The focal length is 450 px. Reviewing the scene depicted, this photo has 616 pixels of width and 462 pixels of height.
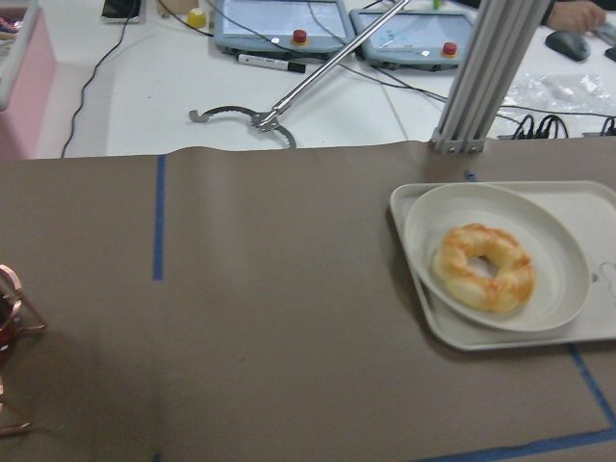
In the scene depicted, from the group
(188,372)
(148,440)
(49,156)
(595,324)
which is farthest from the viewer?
(49,156)

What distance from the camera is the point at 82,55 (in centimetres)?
86.8

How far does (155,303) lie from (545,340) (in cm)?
38.1

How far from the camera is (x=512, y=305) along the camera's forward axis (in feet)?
1.44

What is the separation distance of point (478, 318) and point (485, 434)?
10.5cm

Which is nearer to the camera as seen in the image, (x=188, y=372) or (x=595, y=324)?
(x=188, y=372)

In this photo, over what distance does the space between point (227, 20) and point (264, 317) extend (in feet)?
2.36

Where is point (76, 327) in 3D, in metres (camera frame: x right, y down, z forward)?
(-0.221, 0.090, 0.425)

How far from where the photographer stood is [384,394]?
0.40 metres

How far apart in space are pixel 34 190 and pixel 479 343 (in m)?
0.52

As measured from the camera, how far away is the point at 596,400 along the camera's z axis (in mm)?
397

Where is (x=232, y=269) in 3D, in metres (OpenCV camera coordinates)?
(-0.080, 0.038, 0.471)

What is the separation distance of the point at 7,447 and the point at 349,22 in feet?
2.92

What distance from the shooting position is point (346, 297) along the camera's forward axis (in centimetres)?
45.2

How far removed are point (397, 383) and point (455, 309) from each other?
97mm

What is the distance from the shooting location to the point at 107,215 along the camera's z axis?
1.673 ft

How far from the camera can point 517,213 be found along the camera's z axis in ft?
1.67

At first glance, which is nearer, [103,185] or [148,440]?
[148,440]

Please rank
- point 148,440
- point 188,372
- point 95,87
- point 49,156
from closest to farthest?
1. point 148,440
2. point 188,372
3. point 49,156
4. point 95,87

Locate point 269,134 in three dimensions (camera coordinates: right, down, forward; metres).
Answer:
(-0.066, -0.167, 0.754)

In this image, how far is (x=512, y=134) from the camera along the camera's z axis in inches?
30.20

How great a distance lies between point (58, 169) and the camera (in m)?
0.55
